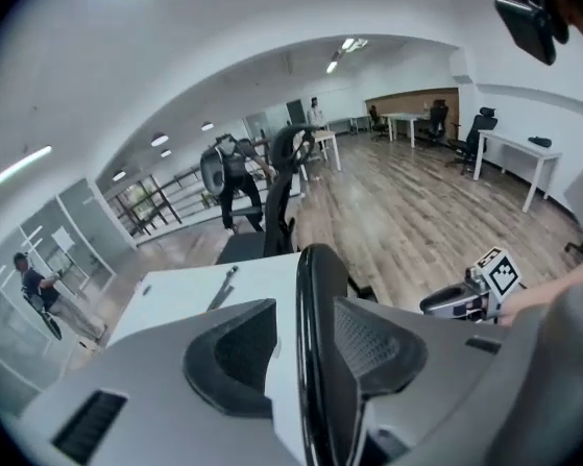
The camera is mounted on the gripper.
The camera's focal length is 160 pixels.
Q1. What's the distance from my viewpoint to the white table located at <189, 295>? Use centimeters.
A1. About 50.6 cm

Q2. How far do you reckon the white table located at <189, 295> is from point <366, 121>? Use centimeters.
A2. About 719.9 cm

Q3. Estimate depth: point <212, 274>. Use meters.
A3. About 0.550 m

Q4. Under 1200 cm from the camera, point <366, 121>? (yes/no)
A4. Yes

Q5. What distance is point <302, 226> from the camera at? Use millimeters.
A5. About 1862 mm

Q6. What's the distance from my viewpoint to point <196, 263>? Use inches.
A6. About 82.6 in

